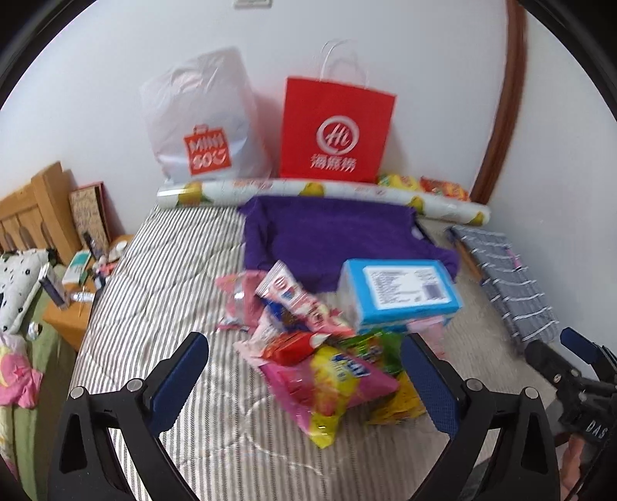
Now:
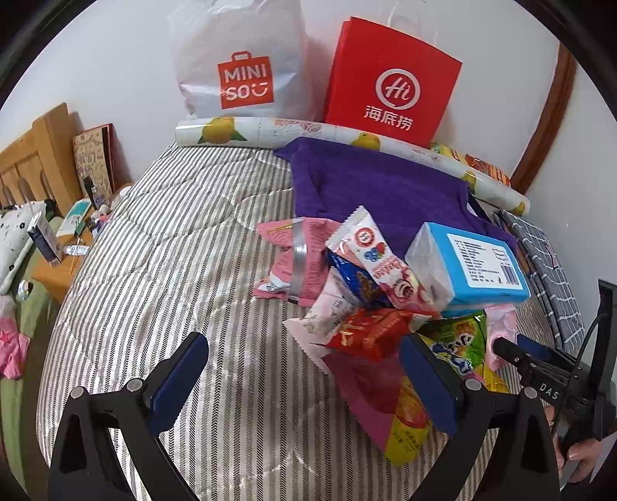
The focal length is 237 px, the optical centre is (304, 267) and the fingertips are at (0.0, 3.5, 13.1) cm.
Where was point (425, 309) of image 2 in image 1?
[338, 330]
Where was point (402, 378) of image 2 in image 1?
[314, 379]
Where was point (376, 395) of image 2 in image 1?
[295, 392]
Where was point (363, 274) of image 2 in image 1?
[285, 309]
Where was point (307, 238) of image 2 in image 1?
[244, 288]
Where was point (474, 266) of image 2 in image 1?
[387, 291]
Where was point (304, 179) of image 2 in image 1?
[252, 236]
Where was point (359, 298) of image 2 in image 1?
[284, 325]
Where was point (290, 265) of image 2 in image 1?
[235, 306]
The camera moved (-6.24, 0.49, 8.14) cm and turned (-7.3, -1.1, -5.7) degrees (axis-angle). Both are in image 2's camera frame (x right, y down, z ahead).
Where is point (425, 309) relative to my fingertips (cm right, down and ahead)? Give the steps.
Same point in image 1: (338, 330)
Lens distortion: too large to triangulate
Depth by eye ~ 17.2 cm
Right of the camera ~ 9.8 cm
Down from the camera ~ 3.4 cm
Offset = (right, down, depth) - fingertips = (9.8, 3.4, 17.2) - (0.0, 3.5, 13.1) = (9.8, -0.1, 4.1) cm
Would the fingertips close on that exact spot? no
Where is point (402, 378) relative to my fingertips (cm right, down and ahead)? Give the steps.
Same point in image 1: (314, 379)
Lens distortion: too large to triangulate
Depth by eye ~ 13.4 cm
Right of the camera ~ 6.4 cm
Down from the camera ~ 7.3 cm
Offset = (right, down, depth) - fingertips = (6.4, 7.3, 13.4) - (0.0, 3.5, 13.1) = (6.4, 3.8, 0.3) cm
Would the fingertips close on that exact spot? no
